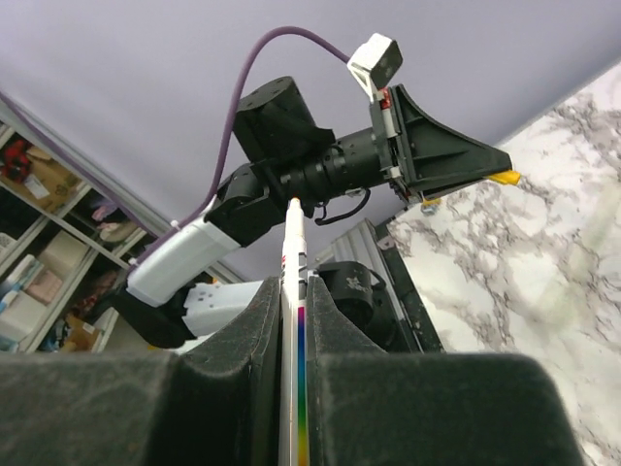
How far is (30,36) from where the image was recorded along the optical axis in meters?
0.556

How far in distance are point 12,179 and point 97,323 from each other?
2.982 ft

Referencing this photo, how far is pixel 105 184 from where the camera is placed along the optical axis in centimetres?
68.2

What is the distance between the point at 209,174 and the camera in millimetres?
705

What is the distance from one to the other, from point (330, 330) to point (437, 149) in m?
0.281

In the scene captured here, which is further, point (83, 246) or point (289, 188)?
point (83, 246)

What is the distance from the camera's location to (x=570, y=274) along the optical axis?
448 mm

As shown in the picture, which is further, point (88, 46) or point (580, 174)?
point (88, 46)

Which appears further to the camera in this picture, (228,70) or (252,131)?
(228,70)

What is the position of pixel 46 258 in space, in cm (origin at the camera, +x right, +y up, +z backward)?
(-152.1, -13.4, -214.5)

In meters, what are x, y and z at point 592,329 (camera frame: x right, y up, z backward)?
(0.294, -0.099, -0.396)

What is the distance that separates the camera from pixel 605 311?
39.8cm

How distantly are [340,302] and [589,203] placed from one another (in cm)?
34.8

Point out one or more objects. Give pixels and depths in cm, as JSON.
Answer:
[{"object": "white marker", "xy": [293, 321], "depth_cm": 12.0}]

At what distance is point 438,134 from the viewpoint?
1.099 feet

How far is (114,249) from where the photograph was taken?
93.41 inches

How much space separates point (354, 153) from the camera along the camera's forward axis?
0.357 m

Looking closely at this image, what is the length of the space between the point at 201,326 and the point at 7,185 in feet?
6.846
